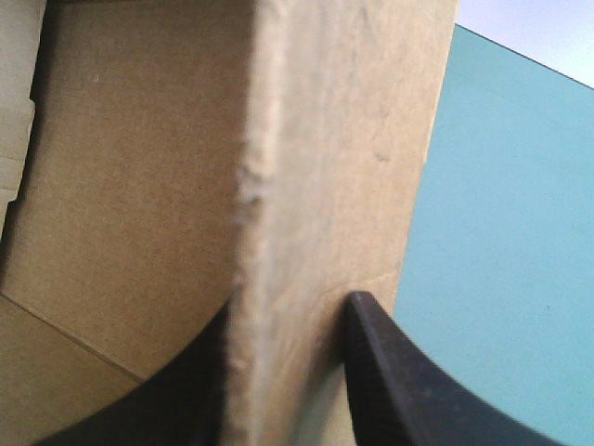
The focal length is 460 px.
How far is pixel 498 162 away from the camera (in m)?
0.406

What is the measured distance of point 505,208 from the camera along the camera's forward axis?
1.278 feet

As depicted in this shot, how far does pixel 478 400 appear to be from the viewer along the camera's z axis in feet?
0.238

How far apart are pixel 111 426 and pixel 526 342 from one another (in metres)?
0.359

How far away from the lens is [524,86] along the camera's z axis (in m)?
0.433

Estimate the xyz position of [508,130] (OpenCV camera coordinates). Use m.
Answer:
(0.191, -0.064, 0.417)

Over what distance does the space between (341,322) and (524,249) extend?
0.315m

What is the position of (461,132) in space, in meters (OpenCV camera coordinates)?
(0.150, -0.063, 0.418)

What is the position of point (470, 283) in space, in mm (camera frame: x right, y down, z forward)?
(139, 66, 368)

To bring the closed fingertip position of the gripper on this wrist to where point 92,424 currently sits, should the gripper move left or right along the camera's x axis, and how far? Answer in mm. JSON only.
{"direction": "left", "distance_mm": 29}

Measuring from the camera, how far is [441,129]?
42.0cm

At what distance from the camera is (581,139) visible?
0.411m

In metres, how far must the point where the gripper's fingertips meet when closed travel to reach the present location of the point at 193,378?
0.049

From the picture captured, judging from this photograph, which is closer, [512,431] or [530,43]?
[512,431]

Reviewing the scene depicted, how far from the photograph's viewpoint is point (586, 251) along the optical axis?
14.73 inches

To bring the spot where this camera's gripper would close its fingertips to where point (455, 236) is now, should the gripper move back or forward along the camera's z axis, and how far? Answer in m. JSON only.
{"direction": "forward", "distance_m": 0.260}

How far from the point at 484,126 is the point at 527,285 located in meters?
0.145

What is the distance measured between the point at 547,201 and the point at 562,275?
0.063 meters

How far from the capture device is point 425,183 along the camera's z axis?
1.316 ft

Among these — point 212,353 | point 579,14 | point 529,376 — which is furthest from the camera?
point 579,14

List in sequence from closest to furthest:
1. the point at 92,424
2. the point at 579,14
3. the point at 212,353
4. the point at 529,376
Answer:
the point at 92,424 → the point at 212,353 → the point at 529,376 → the point at 579,14

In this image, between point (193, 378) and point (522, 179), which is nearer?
point (193, 378)

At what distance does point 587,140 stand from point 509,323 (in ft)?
0.604

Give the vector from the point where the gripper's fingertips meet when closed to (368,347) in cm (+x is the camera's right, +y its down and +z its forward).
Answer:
(1.3, -0.3, -3.1)

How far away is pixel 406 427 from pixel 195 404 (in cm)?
3.1

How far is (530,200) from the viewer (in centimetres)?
39.2

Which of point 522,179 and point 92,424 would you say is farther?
point 522,179
